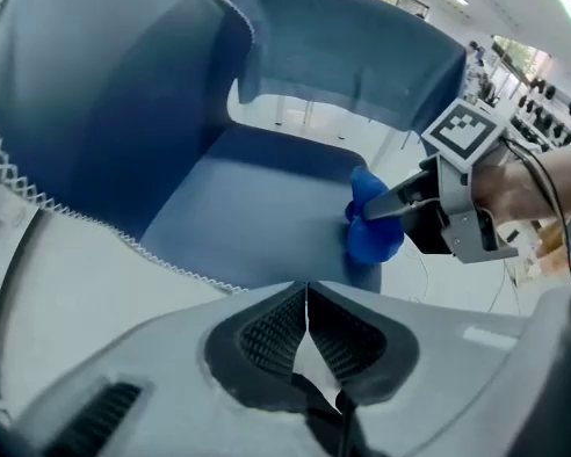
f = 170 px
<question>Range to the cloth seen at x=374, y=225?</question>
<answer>~215 millimeters</answer>
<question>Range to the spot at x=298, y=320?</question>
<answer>~106 millimeters</answer>
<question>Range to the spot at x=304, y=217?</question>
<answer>~292 millimeters</answer>
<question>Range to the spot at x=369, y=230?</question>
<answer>~218 millimeters</answer>
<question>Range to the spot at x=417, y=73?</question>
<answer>~253 millimeters</answer>
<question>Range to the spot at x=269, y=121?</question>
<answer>~1123 millimeters</answer>
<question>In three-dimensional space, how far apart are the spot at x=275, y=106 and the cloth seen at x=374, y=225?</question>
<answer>~1154 millimeters</answer>
